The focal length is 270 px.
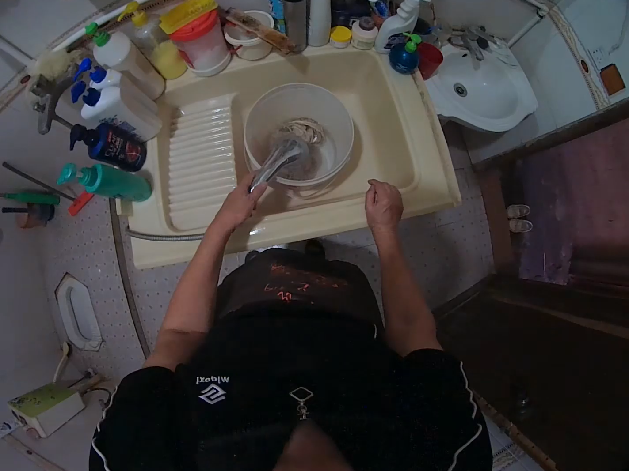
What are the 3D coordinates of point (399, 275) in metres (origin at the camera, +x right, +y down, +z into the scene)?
(0.156, 0.075, 0.478)

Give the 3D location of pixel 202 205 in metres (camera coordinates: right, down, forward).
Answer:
(-0.273, -0.072, 0.623)

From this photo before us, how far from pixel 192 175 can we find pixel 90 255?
3.788 feet

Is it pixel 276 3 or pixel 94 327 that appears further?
pixel 94 327

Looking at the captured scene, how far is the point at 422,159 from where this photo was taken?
1.974ft

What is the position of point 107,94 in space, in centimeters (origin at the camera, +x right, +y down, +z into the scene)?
(-39.5, -27.0, 35.7)

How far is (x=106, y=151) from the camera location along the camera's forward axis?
41.8 centimetres

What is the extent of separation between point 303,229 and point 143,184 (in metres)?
0.41

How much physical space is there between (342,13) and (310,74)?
264 millimetres

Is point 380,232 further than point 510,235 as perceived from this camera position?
No

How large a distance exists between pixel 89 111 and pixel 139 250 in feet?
1.15

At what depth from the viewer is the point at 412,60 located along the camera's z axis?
540 mm

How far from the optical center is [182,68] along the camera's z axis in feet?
1.79

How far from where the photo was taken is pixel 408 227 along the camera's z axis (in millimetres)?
1351

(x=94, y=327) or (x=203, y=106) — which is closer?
(x=203, y=106)

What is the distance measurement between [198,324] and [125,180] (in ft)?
1.20

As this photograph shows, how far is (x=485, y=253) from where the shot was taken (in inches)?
54.36

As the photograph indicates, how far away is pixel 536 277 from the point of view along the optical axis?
145.5 cm

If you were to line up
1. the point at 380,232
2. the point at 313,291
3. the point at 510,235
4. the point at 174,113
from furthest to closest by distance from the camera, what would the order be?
the point at 510,235 → the point at 174,113 → the point at 380,232 → the point at 313,291

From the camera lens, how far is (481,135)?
117.4cm

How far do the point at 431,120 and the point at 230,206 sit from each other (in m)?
0.52

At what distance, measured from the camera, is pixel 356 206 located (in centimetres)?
72.4

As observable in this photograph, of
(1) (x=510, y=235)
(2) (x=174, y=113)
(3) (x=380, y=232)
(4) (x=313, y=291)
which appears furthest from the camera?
(1) (x=510, y=235)
